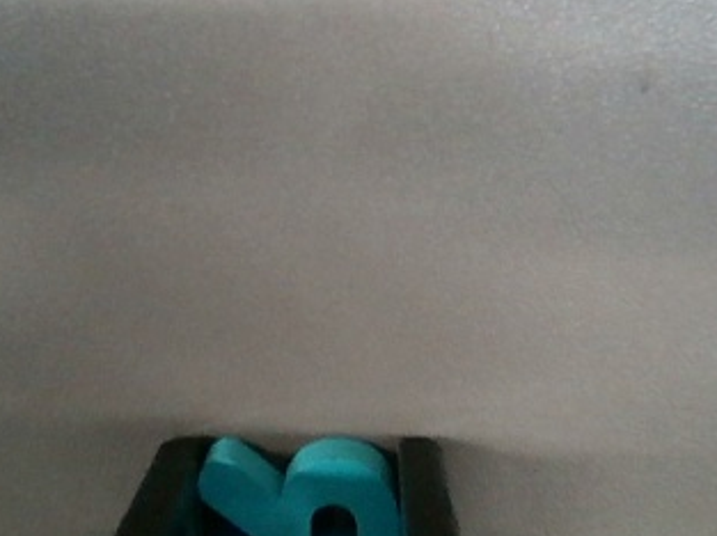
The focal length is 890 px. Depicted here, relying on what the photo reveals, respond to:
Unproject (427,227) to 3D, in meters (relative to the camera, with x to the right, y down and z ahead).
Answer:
(0.011, -0.007, 0.148)

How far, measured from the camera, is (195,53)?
0.460ft

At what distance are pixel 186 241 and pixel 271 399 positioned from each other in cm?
3.1

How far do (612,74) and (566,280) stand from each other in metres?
0.035

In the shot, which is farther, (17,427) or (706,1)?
(17,427)

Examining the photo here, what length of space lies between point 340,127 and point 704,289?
67 mm

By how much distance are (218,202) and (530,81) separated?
2.15 inches

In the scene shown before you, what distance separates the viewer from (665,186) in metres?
0.145

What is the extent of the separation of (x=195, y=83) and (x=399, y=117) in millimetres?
34

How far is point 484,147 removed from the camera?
5.66 inches

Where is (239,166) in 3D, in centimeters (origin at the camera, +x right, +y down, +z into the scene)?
(-2.0, -1.7, 14.5)

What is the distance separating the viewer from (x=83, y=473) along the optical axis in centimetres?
16.1

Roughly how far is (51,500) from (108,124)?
0.068 metres

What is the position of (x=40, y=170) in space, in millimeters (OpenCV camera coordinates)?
(-53, -16, 146)

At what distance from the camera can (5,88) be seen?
0.466ft

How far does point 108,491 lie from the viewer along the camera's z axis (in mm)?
162

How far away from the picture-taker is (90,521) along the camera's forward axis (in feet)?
0.536

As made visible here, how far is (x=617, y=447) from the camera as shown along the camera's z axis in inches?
6.24

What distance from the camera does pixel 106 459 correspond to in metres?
0.160
